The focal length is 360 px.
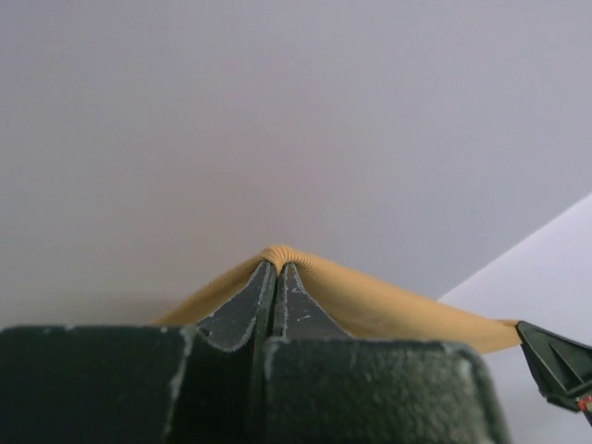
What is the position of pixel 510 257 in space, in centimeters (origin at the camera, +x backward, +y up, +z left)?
(-81.1, -7.5, -48.7)

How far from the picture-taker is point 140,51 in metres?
0.241

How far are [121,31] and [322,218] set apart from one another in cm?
29.4

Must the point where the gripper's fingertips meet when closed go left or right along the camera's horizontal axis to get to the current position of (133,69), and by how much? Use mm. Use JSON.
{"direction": "left", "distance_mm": 105}

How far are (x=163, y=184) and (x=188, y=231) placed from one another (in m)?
0.073

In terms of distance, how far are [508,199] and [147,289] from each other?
58.2 centimetres

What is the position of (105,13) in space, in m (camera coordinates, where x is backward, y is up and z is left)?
(-0.218, 0.129, 0.115)

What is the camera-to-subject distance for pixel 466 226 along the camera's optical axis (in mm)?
630

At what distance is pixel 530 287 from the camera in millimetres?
770

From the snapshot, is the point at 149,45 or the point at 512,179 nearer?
the point at 149,45

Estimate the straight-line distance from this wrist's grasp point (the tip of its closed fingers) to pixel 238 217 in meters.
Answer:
0.257

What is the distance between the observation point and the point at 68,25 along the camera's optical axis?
0.216 m

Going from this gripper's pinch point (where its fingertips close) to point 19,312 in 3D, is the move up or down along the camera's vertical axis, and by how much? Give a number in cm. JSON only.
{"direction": "down", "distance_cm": 7.7}

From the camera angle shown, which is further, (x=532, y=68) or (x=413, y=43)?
(x=532, y=68)

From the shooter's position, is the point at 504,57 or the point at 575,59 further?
the point at 575,59

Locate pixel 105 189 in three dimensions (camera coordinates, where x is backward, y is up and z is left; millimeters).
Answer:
(-310, 30, 163)

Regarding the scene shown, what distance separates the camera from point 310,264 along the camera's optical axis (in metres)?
0.160

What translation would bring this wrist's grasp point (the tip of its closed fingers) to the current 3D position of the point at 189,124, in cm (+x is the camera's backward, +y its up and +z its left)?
(-14.4, 9.9, 8.0)

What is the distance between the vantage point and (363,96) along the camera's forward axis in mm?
336

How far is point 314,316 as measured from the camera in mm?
87

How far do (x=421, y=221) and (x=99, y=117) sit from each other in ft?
1.493

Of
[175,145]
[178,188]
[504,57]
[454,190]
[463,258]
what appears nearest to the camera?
[175,145]

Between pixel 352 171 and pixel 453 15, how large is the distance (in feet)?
0.567

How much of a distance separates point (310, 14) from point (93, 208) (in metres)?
0.243

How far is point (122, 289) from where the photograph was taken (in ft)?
1.377

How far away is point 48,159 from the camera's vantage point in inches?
10.73

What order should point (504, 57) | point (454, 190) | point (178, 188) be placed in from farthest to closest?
point (454, 190)
point (504, 57)
point (178, 188)
